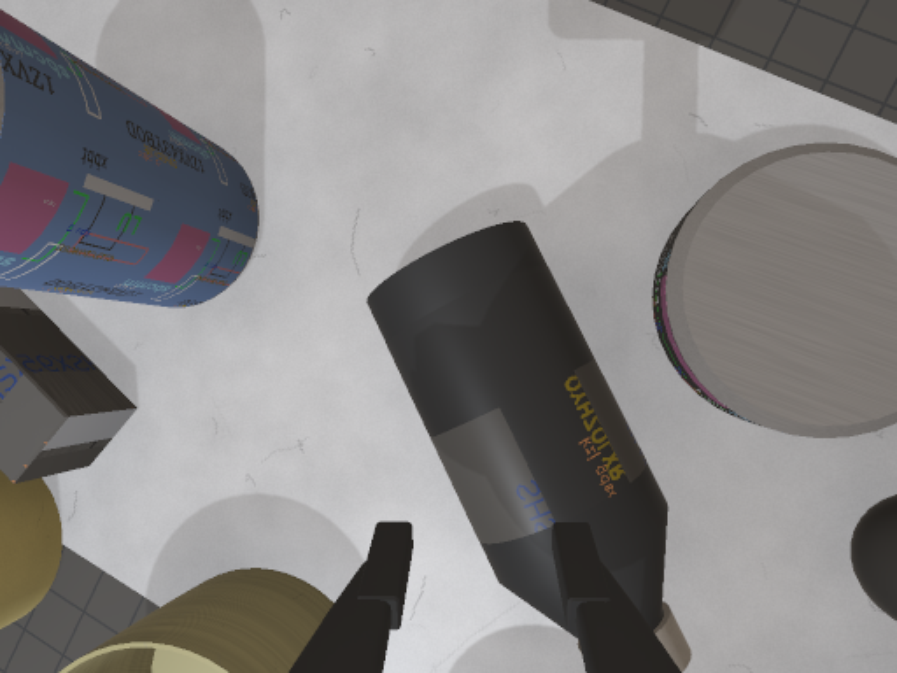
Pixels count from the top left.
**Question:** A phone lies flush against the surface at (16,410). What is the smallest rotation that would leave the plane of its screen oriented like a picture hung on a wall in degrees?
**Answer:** 90 degrees

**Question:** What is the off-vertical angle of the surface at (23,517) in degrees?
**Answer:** 2 degrees

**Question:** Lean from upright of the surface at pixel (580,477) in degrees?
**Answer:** 70 degrees

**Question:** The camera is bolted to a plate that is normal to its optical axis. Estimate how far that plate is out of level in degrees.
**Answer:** 10 degrees

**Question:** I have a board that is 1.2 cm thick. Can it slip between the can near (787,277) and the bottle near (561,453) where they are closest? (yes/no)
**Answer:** yes

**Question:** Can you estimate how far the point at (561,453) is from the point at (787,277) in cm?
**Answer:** 8.2 cm

